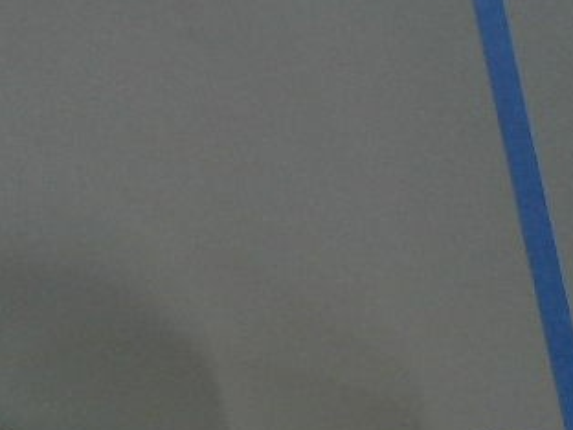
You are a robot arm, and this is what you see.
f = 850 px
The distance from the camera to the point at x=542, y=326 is 0.259 m.
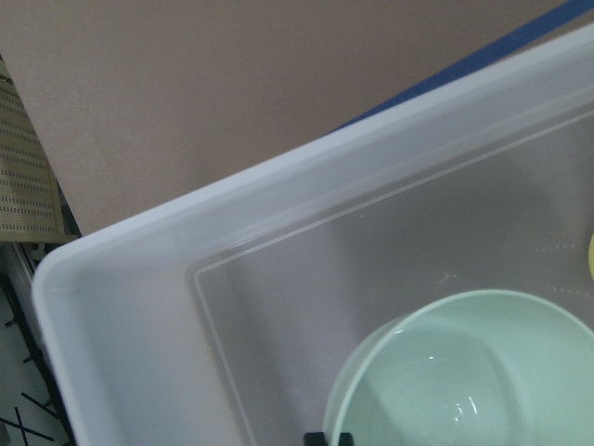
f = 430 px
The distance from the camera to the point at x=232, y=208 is 0.165 m.
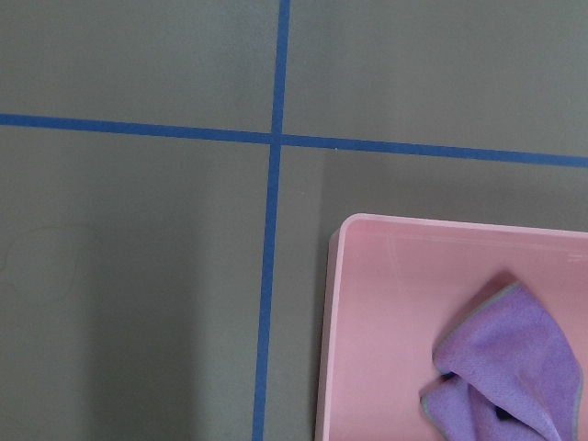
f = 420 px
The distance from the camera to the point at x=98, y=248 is 0.376 m.
